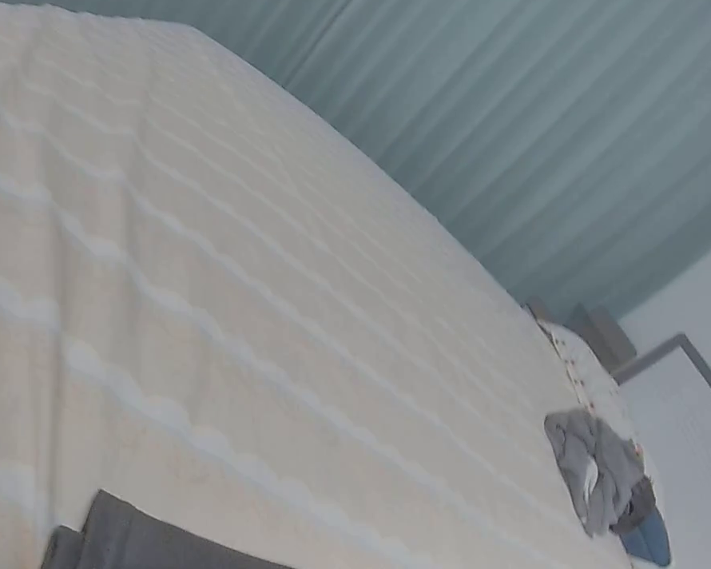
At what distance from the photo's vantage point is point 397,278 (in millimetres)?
594

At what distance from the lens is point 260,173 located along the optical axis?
0.499m

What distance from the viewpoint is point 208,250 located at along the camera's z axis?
12.02 inches

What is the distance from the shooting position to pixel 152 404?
0.178 metres

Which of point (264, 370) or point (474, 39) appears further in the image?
point (474, 39)

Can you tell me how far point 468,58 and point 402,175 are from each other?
46.2cm

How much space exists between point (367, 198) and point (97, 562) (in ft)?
2.420

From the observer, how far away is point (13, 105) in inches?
10.28

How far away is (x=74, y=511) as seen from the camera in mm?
115

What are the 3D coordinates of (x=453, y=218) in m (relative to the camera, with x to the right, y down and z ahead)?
(0.378, -0.256, 1.674)

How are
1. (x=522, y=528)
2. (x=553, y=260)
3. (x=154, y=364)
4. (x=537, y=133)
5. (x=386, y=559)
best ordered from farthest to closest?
1. (x=553, y=260)
2. (x=537, y=133)
3. (x=522, y=528)
4. (x=386, y=559)
5. (x=154, y=364)

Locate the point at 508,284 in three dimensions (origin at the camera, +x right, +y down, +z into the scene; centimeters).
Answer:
(66.0, -1.4, 184.8)

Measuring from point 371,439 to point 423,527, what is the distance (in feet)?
0.248

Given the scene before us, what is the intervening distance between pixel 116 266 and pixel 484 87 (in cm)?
149.8

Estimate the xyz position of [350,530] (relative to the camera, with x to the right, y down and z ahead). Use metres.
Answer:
(0.004, 0.142, 0.221)

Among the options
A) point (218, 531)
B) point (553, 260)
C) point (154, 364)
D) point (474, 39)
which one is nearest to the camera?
point (218, 531)

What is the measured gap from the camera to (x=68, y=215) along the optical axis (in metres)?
0.220

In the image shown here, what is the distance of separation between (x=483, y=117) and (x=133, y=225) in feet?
4.820

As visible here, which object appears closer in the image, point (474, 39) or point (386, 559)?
point (386, 559)

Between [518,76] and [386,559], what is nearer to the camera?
[386,559]

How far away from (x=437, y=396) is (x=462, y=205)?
1.324 meters

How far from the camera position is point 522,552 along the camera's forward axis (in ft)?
1.211

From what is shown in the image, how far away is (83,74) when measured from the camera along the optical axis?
0.387m
